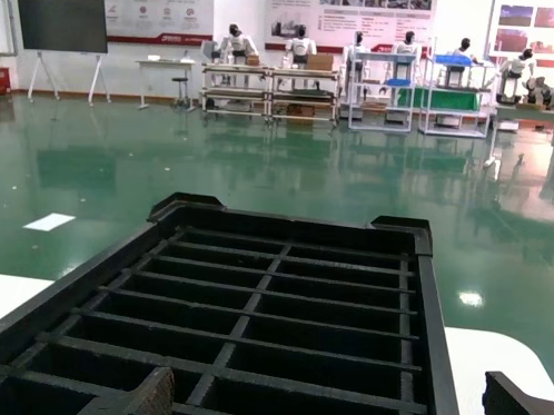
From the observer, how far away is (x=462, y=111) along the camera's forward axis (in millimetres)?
5525

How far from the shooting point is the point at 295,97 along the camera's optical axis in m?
5.945

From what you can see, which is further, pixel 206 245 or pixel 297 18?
pixel 297 18

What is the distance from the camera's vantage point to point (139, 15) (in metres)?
6.527

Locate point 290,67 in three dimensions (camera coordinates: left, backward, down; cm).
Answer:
(-19.8, -606.8, -196.9)

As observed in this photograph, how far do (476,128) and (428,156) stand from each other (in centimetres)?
160.6

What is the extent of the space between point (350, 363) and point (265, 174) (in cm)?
352.4

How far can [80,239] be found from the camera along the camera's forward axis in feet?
8.302

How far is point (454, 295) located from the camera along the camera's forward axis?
6.921 feet

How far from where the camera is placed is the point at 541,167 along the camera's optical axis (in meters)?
4.436

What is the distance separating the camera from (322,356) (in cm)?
34.3

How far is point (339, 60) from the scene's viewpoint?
6.388 metres

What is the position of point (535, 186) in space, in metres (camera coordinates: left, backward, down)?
(-2.368, -3.841, -0.192)

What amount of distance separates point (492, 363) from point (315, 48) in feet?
20.682

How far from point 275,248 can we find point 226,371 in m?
0.218

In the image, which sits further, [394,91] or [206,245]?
[394,91]

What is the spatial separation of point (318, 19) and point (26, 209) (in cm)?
492.5

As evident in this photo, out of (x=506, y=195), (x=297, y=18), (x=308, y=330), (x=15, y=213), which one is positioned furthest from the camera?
(x=297, y=18)

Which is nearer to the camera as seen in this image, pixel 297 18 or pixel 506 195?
pixel 506 195

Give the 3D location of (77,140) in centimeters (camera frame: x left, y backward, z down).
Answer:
(210.6, -469.2, -70.8)

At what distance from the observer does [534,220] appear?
3.068 m

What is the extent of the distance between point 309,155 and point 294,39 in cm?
251.4

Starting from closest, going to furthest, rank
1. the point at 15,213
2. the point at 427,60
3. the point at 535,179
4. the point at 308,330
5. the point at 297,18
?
the point at 308,330 → the point at 15,213 → the point at 535,179 → the point at 427,60 → the point at 297,18
